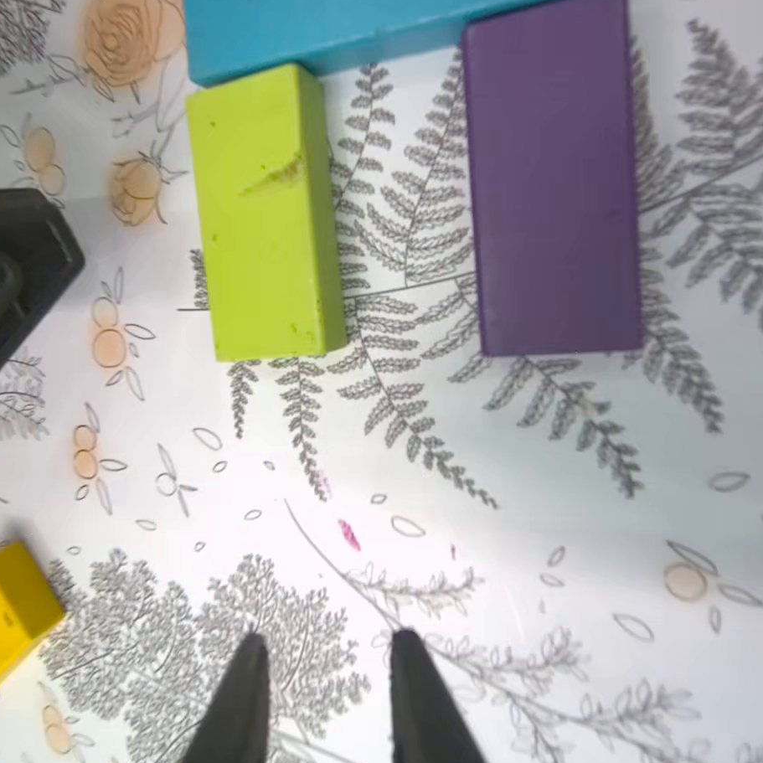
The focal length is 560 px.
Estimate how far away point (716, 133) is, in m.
0.103
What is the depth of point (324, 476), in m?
0.141
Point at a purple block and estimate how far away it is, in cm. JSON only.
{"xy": [545, 56], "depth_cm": 9.9}
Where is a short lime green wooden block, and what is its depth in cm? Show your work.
Pixel: (260, 151)
Edge pixels: (201, 221), (332, 206)
Apparent size = √((332 − 201)² + (221 − 206)²) = 132 px
Physical size ≈ 3.0 cm
Distance from the camera = focal length × physical size / apparent size = 560 × 3.0 / 132 = 12.7 cm
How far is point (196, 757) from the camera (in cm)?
6.7
